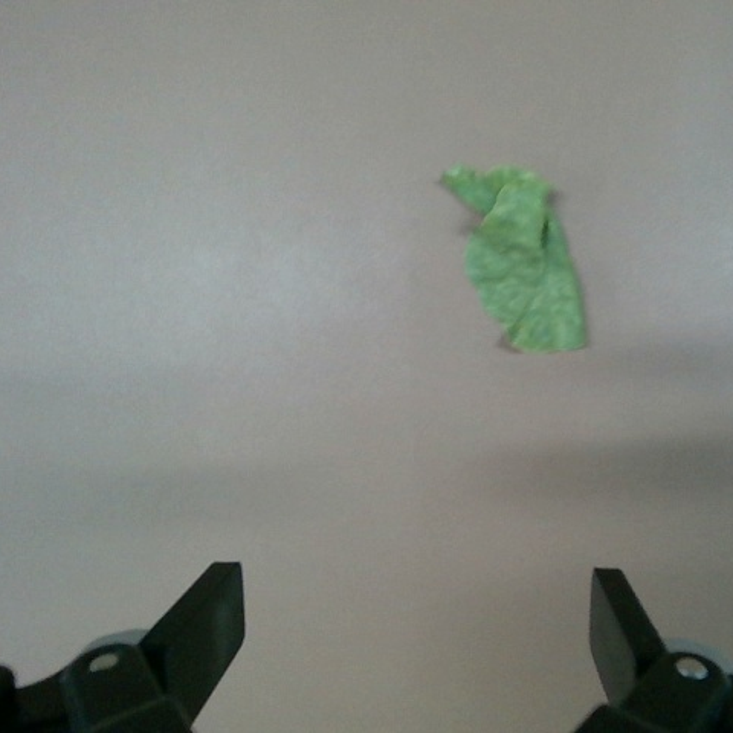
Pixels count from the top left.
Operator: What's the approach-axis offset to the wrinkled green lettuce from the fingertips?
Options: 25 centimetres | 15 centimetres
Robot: 25 centimetres
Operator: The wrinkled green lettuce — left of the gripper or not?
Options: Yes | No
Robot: No
